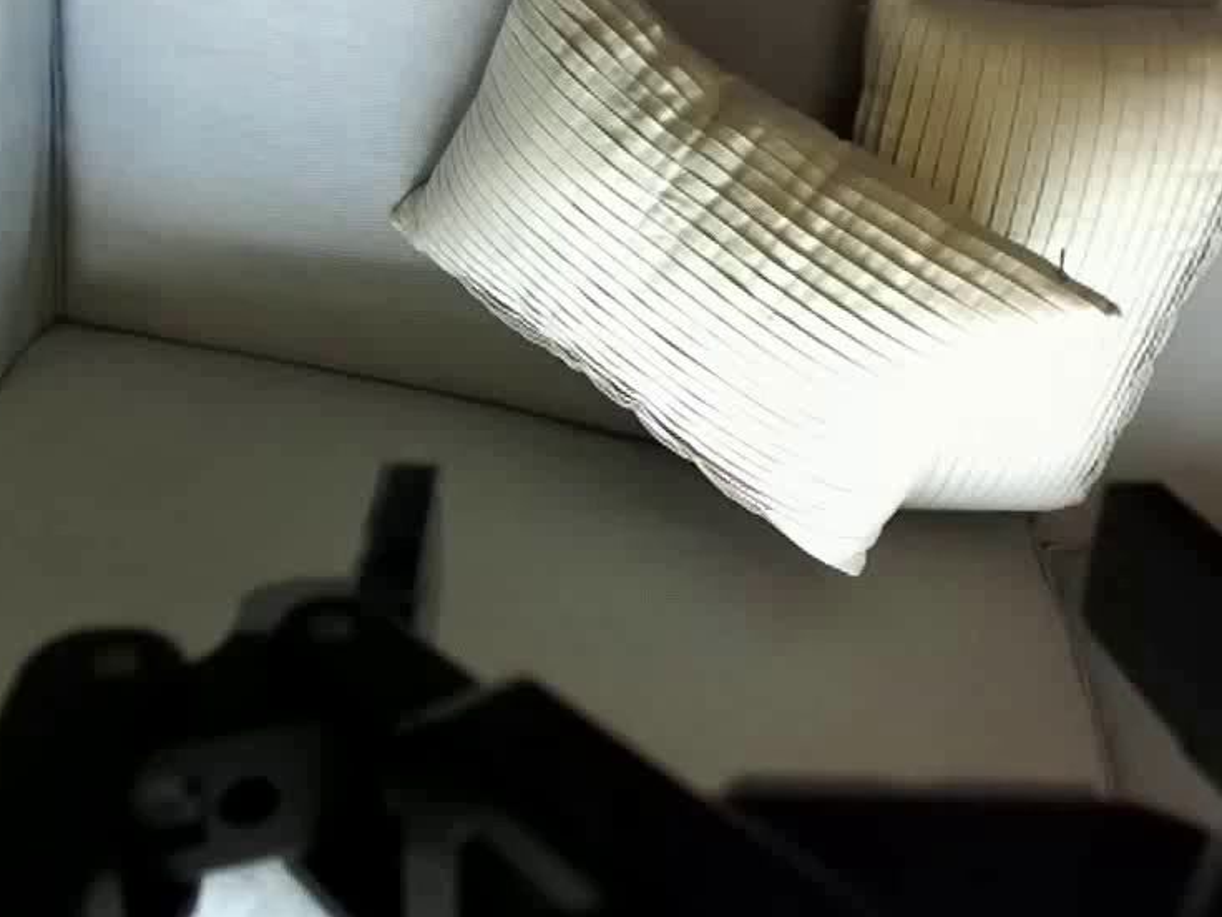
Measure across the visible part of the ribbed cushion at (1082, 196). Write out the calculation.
Physical size: about 36.4 cm
Endpoints: (1053, 507), (1101, 8)
Apparent size = sqrt((1101 - 1053)^2 + (507 - 8)^2) = 501 px
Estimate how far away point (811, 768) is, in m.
0.835
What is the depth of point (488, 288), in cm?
84.9
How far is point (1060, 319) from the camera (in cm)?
70.4
